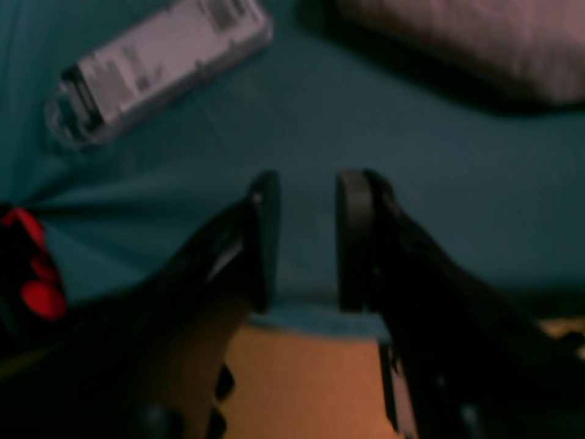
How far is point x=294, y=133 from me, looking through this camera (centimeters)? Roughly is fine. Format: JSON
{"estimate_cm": 20}
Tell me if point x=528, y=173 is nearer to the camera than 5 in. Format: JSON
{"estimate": false}
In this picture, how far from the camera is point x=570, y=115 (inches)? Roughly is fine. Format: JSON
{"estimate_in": 7}
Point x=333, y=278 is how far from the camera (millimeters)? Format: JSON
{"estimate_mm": 183}
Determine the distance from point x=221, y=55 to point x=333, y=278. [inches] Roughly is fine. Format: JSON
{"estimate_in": 6}
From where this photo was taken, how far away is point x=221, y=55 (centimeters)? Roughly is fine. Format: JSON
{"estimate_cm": 20}
